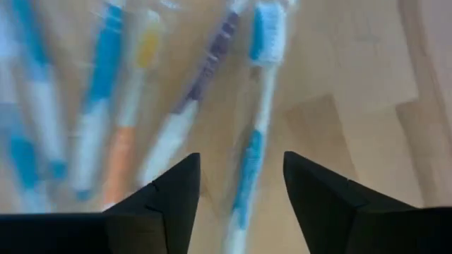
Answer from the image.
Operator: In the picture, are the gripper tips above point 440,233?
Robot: Yes.
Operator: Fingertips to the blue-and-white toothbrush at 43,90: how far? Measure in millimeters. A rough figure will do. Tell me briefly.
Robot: Straight-line range from the fingertips to the blue-and-white toothbrush at 43,90: 125mm.
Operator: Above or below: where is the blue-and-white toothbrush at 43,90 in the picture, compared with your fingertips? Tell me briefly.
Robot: The blue-and-white toothbrush at 43,90 appears above the fingertips in the picture.
